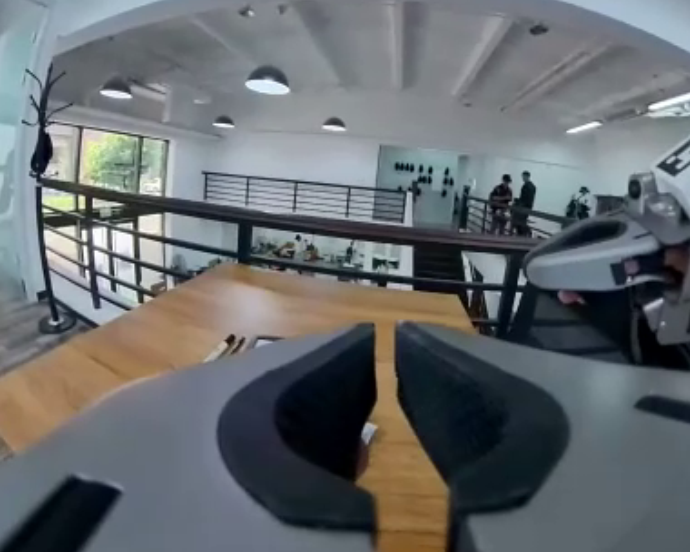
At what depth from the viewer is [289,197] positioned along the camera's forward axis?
6.875 m

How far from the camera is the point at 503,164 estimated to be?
5.996 meters

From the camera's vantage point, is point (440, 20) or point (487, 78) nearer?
point (440, 20)

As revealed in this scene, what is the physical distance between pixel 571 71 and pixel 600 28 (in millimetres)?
4183

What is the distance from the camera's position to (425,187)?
656.1cm

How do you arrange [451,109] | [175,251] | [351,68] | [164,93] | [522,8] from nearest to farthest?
[522,8], [164,93], [351,68], [451,109], [175,251]

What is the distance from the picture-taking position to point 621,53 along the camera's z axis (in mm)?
1979

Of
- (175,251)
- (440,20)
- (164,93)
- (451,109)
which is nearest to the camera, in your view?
(440,20)

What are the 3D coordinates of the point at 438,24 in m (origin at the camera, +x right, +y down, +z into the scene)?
(1.384, -3.863, 2.914)

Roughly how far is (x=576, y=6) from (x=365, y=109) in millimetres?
6109

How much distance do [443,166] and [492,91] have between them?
226.1 cm

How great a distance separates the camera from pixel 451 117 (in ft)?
18.718

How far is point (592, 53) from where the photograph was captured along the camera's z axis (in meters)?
2.273

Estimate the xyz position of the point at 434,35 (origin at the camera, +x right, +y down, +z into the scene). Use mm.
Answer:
(1424, -3947, 3224)

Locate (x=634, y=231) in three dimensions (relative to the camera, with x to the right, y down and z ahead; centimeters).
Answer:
(21.3, -1.7, 13.8)

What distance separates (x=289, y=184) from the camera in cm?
678.3

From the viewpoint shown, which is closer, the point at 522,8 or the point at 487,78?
the point at 522,8

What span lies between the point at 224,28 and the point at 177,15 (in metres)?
3.511

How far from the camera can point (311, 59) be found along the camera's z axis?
4435 millimetres

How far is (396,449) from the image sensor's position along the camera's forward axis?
1.524ft

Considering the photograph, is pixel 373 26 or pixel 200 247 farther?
pixel 373 26

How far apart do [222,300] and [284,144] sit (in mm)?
6686

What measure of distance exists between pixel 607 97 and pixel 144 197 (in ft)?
25.160
